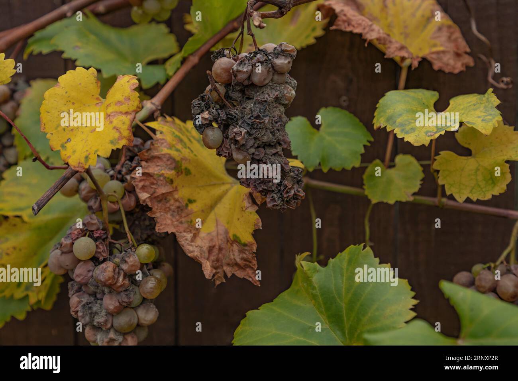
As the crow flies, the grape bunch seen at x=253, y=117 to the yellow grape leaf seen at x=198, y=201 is 10.6 centimetres.
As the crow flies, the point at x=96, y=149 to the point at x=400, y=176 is 29.0 centimetres.
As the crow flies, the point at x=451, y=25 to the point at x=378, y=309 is 30.0 centimetres.
